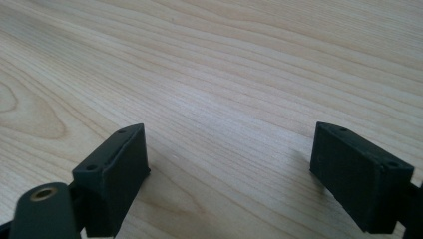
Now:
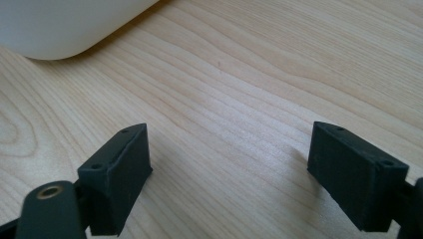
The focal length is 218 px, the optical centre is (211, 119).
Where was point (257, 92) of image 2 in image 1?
[207, 35]
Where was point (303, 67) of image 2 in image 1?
[243, 13]
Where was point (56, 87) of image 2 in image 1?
[26, 55]
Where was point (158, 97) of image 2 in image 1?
[123, 50]
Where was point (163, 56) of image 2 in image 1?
[122, 19]
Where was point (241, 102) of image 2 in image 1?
[195, 44]
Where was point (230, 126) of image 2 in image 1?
[188, 63]
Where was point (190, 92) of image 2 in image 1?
[150, 43]
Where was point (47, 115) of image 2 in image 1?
[23, 77]
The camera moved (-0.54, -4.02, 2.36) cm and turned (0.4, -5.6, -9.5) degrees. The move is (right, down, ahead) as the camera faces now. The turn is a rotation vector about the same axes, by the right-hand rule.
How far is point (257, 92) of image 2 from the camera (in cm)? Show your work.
Same point in image 1: (207, 35)
Lens distortion: small
Corrected for the turn = (207, 35) rotated by (-0.4, 5.6, 9.5) degrees = (242, 38)
Shift in y = 38 - 92 = -54 px
Pixels from centre = 38 - 119 = -81 px
Depth = (focal length × move down - pixels from centre × move ahead) / shift = (218 × (-4.02) - (-81) × 2.36) / (-54) = (-876.36 - (-191.16)) / (-54) = -685.2 / (-54) = 12.7 cm
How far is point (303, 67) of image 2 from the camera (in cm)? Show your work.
Same point in image 1: (243, 13)
Lens distortion: small
Corrected for the turn = (243, 13) rotated by (-0.4, 5.6, 9.5) degrees = (282, 21)
Shift in y = 21 - 67 = -46 px
Pixels from centre = 21 - 119 = -98 px
Depth = (focal length × move down - pixels from centre × move ahead) / shift = (218 × (-4.02) - (-98) × 2.36) / (-46) = (-876.36 - (-231.28)) / (-46) = -645.08 / (-46) = 14.0 cm
